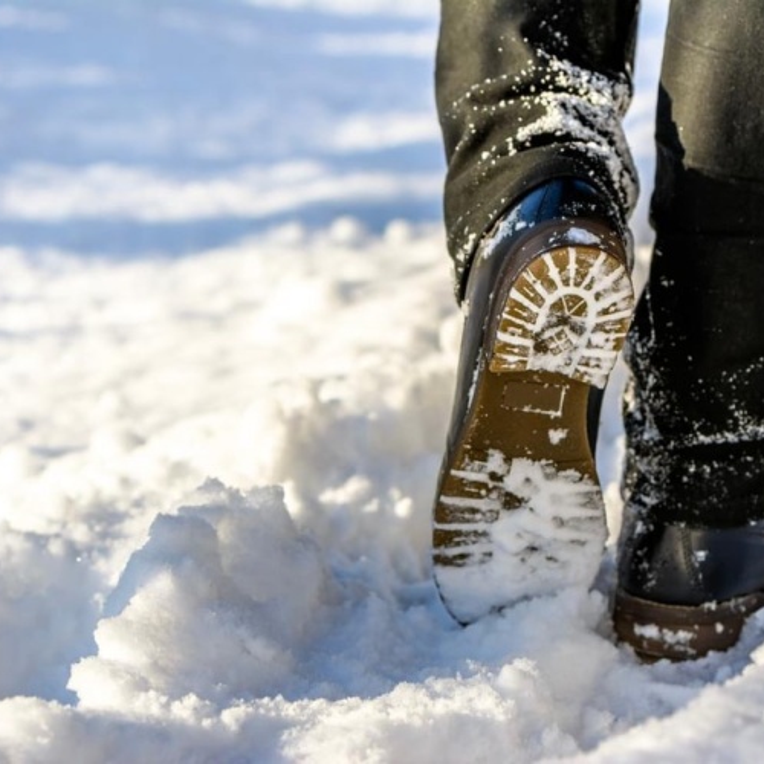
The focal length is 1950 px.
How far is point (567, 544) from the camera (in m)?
1.262
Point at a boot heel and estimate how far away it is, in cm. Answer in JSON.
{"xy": [682, 625], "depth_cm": 128.5}
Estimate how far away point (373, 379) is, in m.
1.625
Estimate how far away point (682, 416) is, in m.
1.274
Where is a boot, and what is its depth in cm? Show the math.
Position in the image: (530, 402)
Endpoints: (494, 610), (570, 179)
Span in pixels = √((570 − 494)² + (610 − 179)²) = 438 px
Actual span ≈ 27.3 cm
Distance = focal length × actual span / span in pixels = 1950 × 27.3 / 438 = 121.5 cm
